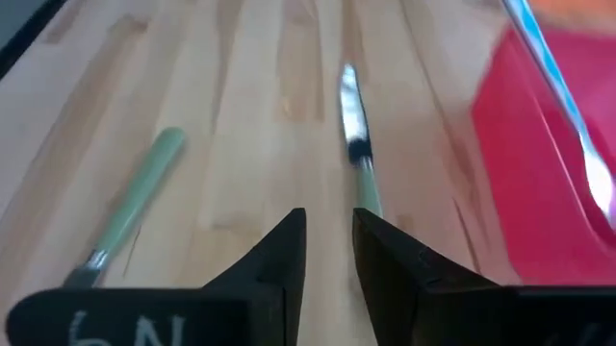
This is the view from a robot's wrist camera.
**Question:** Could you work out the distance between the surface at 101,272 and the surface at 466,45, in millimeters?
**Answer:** ~377 mm

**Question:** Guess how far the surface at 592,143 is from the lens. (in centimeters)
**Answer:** ~26.1 cm

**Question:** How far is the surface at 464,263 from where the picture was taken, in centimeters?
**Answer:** ~19.4 cm

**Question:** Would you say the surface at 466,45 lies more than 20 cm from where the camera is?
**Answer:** Yes

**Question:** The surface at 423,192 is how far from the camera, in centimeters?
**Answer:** ~22.2 cm

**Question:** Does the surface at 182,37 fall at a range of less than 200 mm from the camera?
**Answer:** No

